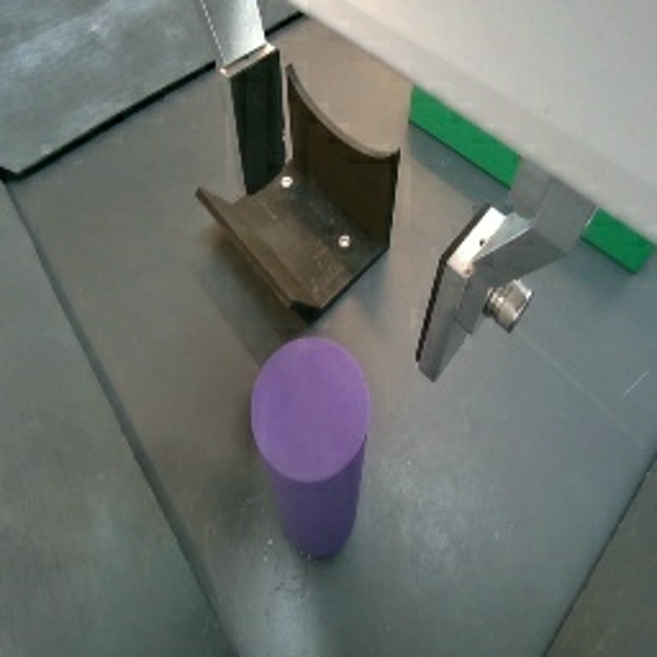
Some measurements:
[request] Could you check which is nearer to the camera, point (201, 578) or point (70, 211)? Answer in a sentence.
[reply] Point (201, 578) is nearer the lens.
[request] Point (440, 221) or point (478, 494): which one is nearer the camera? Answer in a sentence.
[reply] The nearer one is point (478, 494).
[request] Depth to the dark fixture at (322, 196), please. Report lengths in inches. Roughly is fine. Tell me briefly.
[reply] About 14 in.
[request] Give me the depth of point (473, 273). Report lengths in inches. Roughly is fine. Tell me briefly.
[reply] About 4 in.
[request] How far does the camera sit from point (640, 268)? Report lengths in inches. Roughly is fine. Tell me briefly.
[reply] 13 in from the camera.
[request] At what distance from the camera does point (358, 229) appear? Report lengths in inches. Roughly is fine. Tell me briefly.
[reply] Maybe 13 in.
